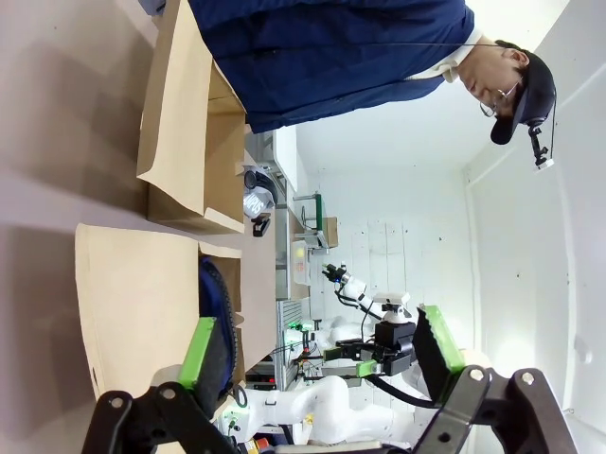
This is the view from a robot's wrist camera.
What's the depth of the spot at (237, 200) in this frame?
Around 0.61 m.
I need to know which of the spot at (383, 257) and the spot at (237, 299) is farther from the camera.
The spot at (383, 257) is the farther one.
From the camera, how far is the spot at (502, 211)?
That's 2.82 m.
Based on this photo, what's the distance between the spot at (383, 257) and the spot at (237, 200)?
Around 3.29 m, point to point.
Tell me the distance from the viewpoint to the spot at (436, 157).
Looks like 3.54 m.
Which one is deeper in the image, the spot at (554, 303) or the spot at (114, 211)?
The spot at (554, 303) lies farther out.
Next, the distance between the spot at (554, 303) and the spot at (237, 299).
Straight line: 2.31 m.
